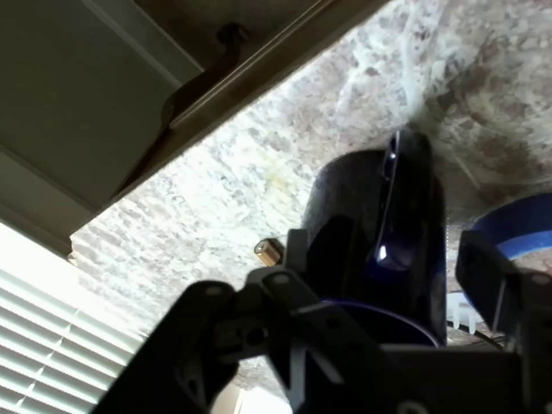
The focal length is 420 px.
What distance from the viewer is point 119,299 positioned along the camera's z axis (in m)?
0.478

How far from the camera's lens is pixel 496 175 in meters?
0.219

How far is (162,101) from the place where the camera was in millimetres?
823

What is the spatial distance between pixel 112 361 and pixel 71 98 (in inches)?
16.08

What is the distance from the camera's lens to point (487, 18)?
0.544ft

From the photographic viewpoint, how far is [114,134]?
2.374 feet

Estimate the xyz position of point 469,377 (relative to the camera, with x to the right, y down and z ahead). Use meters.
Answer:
(0.040, 0.035, 0.085)

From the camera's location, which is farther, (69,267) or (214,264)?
(69,267)

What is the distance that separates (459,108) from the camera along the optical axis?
0.648 feet

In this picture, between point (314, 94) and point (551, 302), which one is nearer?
point (551, 302)

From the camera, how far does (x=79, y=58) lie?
2.381ft

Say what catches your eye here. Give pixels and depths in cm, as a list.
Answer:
- tabletop [243, 189]: 28.5 cm

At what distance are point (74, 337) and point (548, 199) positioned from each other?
1.929ft

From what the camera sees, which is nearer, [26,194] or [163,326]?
[163,326]

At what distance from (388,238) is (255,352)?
0.073m

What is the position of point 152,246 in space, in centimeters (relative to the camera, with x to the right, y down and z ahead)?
(-10.6, 3.5, 37.3)

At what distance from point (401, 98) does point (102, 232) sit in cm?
28.5

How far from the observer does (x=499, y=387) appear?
0.082m
